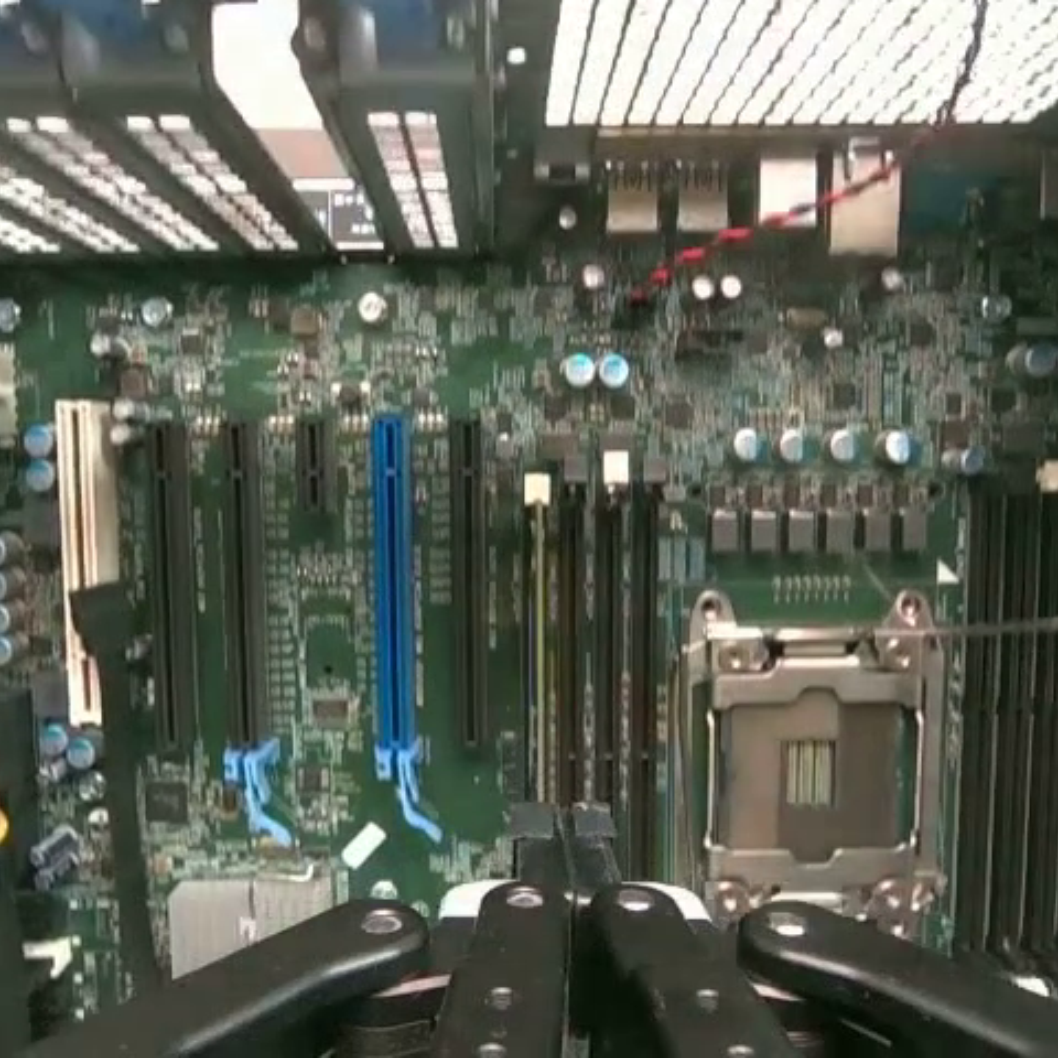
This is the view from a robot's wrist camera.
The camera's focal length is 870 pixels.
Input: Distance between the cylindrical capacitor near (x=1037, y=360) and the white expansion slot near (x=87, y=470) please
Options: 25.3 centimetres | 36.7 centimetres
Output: 25.3 centimetres
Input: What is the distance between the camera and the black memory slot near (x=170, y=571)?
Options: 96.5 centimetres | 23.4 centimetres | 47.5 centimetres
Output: 23.4 centimetres
